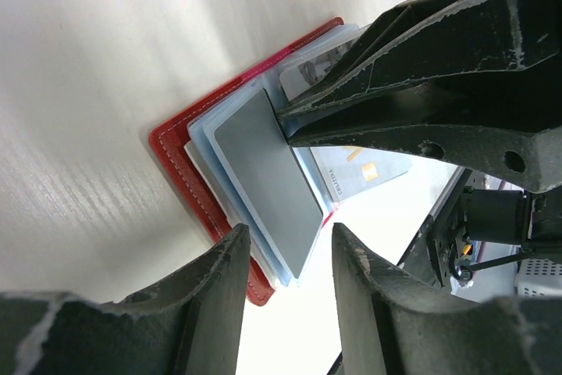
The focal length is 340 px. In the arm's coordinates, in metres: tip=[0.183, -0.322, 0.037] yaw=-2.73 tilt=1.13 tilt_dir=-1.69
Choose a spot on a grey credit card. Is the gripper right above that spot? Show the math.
Grey credit card: pixel (275, 194)
Going straight down, the gripper lands at: (271, 229)
Gap right in the image: about 0.007 m
Gap up in the image: about 0.016 m
Image right, in the arm's axes = (cos(yaw), sin(yaw)) = (cos(-2.73), sin(-2.73)) = (-0.916, -0.400)
Image up, in the arm's axes = (-sin(yaw), cos(yaw)) = (0.400, -0.916)
Move = gap right * image right + gap up * image up = 0.007 * (-0.916, -0.400) + 0.016 * (0.400, -0.916) = (0.000, -0.017) m
Goal = tip + move = (0.183, -0.322) + (0.000, -0.017) = (0.183, -0.339) m
Distance to move = sqrt(0.000^2 + (-0.017)^2) = 0.017 m
Lined up (within 0.02 m)? 0.017 < 0.02, so yes
